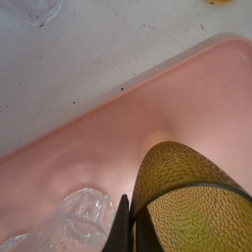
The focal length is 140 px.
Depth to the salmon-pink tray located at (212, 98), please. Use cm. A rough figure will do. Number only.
15
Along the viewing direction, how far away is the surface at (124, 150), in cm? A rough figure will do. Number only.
16
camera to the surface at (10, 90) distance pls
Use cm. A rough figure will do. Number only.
16
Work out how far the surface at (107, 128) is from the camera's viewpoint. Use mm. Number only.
161
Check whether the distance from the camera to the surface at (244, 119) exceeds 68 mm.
yes
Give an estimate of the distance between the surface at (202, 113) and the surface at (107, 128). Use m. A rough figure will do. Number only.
0.11
